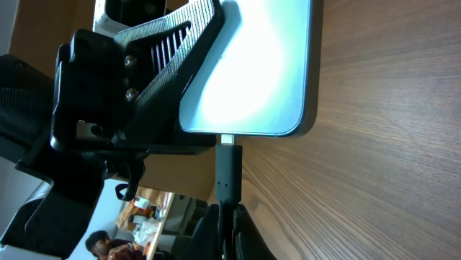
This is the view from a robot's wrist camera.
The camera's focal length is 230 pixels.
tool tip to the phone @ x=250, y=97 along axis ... 0.3 in.
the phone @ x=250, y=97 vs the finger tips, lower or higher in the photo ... Higher.
